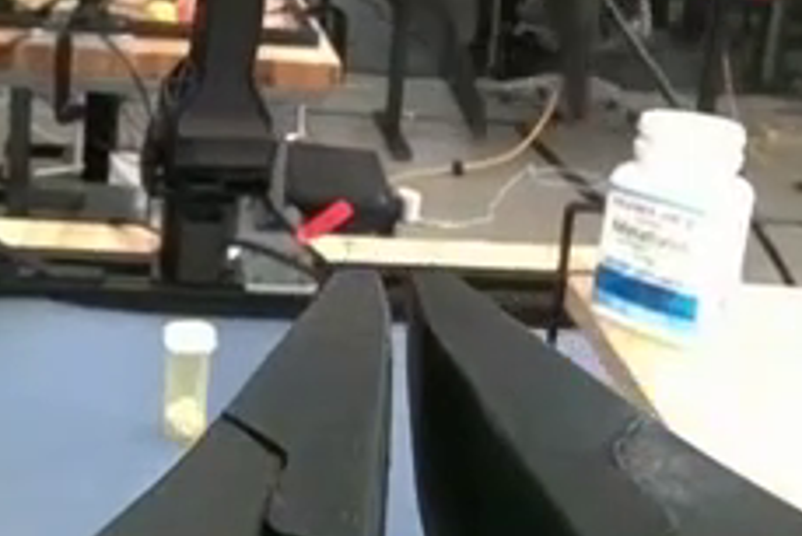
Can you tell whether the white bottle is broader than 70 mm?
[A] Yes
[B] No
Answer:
[B]
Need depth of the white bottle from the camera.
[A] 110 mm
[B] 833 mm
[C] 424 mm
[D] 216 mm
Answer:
[C]
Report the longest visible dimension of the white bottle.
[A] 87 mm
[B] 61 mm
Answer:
[A]
